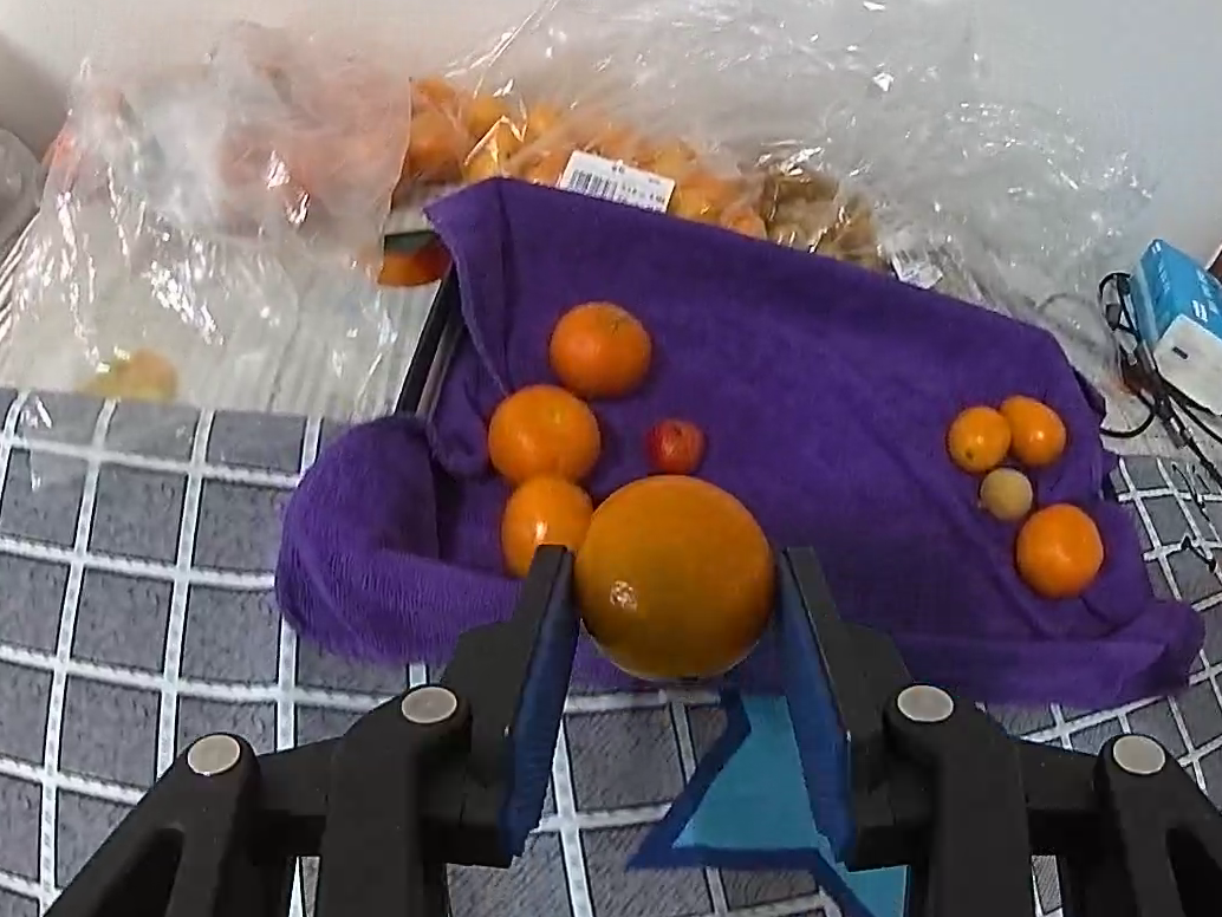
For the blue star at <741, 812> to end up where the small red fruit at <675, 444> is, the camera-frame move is 0.8in left, 4.6in up and 2.7in forward.
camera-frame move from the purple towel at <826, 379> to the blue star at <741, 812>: 2.0in left, 5.5in down and 5.6in back
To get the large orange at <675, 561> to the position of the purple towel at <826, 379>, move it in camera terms 2.9in right, 1.1in up and 9.4in forward.
